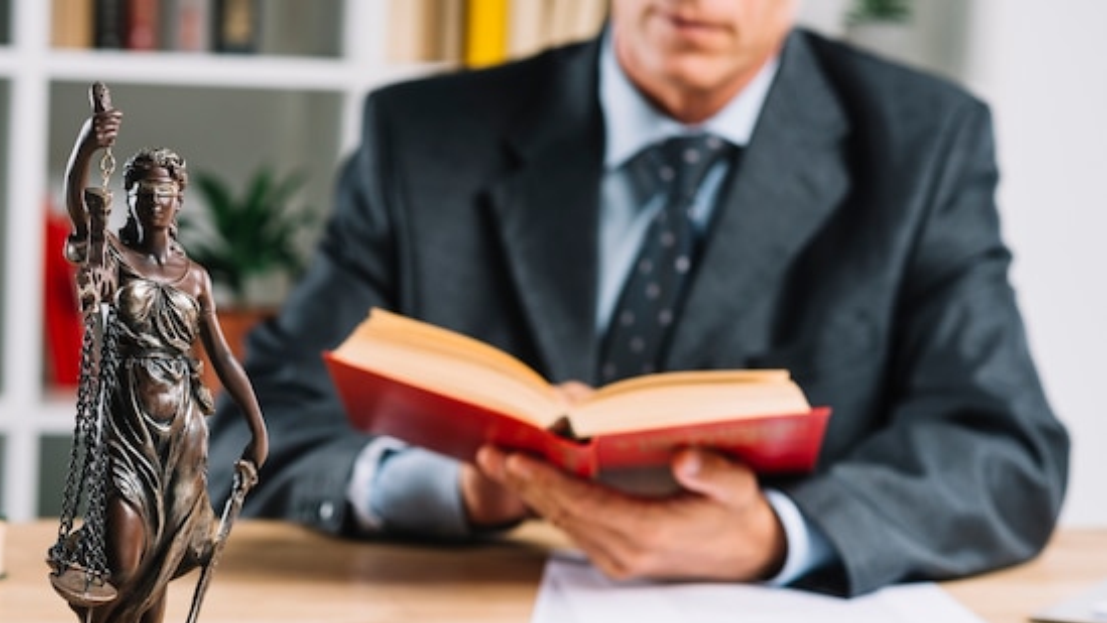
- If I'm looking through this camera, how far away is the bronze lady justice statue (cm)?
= 130
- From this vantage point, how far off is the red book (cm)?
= 178
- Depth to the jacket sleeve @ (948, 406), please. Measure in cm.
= 208
